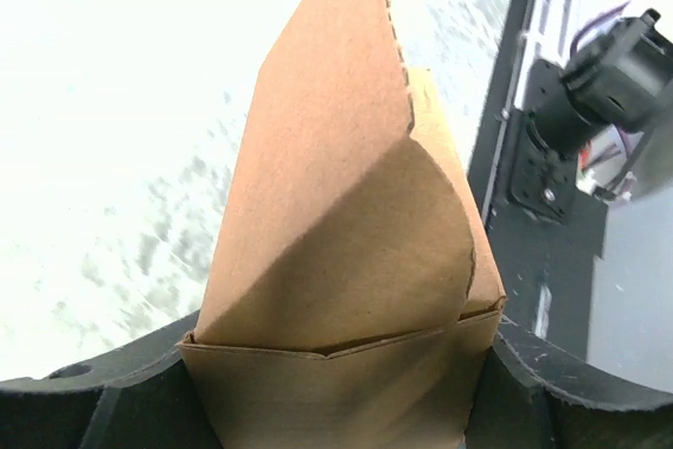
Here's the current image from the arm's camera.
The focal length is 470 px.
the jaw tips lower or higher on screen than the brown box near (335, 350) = higher
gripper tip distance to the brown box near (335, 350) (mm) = 62
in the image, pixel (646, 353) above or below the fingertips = below
